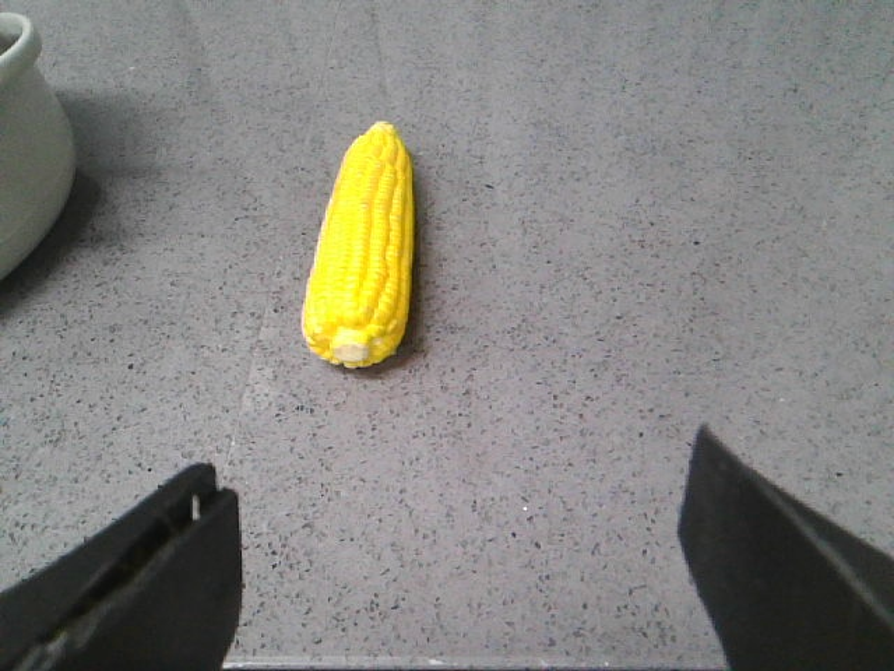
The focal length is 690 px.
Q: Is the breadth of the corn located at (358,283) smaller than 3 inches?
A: Yes.
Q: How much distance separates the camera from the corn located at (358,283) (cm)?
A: Roughly 31.8 centimeters.
